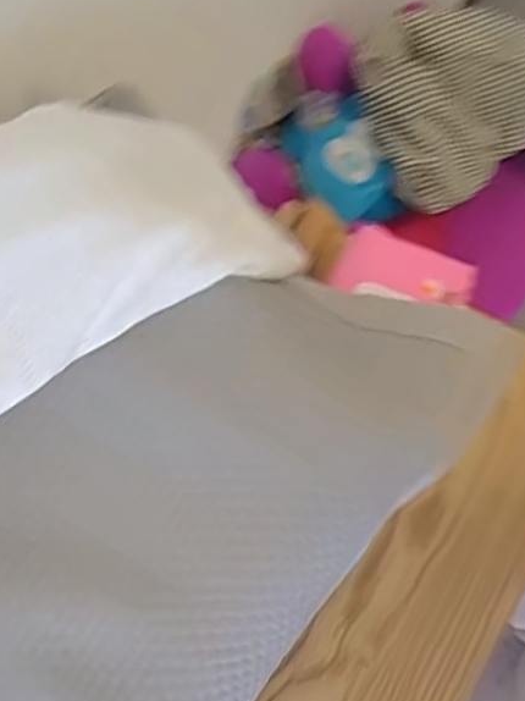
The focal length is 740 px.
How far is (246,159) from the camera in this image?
1107 mm

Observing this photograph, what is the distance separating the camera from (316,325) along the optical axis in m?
0.570

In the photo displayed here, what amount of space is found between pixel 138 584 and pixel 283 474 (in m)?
0.119

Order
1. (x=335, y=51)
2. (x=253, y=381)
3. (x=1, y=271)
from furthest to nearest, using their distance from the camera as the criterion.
(x=335, y=51) → (x=253, y=381) → (x=1, y=271)

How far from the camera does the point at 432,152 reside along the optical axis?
3.483 ft

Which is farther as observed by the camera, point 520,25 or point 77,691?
point 520,25

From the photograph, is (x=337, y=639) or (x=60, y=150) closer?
(x=60, y=150)

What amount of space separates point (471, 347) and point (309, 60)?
657 millimetres

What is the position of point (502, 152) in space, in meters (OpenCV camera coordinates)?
(0.379, -0.314, 1.157)

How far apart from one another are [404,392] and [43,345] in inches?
10.73

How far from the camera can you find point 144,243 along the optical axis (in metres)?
0.492

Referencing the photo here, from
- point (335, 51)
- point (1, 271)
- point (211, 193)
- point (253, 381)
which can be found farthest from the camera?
point (335, 51)

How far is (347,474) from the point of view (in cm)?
52.4

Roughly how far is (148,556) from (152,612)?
3.5 centimetres

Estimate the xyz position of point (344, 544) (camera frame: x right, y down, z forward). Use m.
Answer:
(0.056, 0.133, 0.515)

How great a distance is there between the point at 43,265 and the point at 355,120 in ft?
2.446

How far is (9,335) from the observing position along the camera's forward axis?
47.1 centimetres

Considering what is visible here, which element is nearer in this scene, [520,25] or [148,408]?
[148,408]

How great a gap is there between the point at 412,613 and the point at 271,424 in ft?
0.708

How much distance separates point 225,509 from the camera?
504 millimetres

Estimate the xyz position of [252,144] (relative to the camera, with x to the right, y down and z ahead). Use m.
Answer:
(-0.016, -0.311, 1.101)

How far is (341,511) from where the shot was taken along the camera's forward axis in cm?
51.0

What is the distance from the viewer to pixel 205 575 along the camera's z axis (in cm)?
49.5
